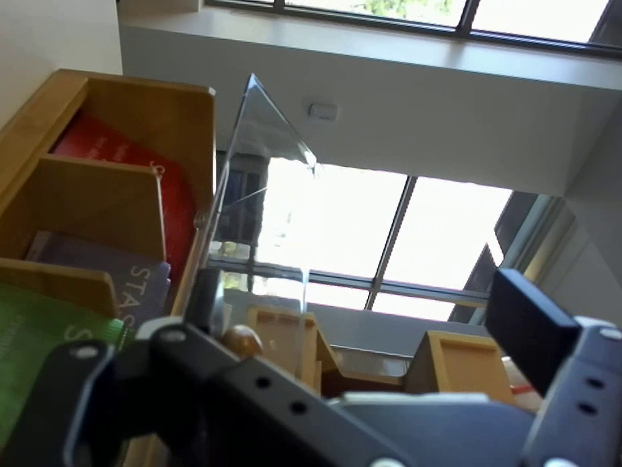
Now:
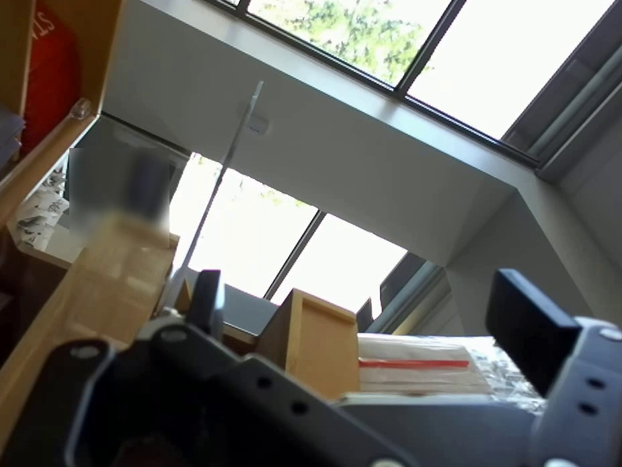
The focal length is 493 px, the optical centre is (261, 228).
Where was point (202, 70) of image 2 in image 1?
[258, 78]
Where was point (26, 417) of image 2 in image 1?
on the gripper
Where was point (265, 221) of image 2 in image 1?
[358, 200]
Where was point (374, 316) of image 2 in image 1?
[498, 262]
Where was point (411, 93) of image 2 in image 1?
[475, 25]
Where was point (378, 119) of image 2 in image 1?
[446, 67]
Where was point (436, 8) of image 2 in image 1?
out of view
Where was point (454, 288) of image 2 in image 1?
[578, 215]
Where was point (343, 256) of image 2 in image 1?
[446, 212]
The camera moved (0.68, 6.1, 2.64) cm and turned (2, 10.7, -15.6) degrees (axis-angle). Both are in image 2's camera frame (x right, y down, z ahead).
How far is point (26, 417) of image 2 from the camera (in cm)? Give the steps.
In image 1: it moves with the camera, so can't triangulate
Depth by eye ≈ 8.8 cm
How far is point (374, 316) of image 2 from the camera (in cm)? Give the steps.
In image 1: (498, 262)
Lens distortion: small
Corrected for the turn = (498, 262) rotated by (-2, -10.7, 15.6) degrees = (376, 323)
Parallax in y = 323 − 316 = 7 px, too small to triangulate
Depth by eye ≈ 330.0 cm
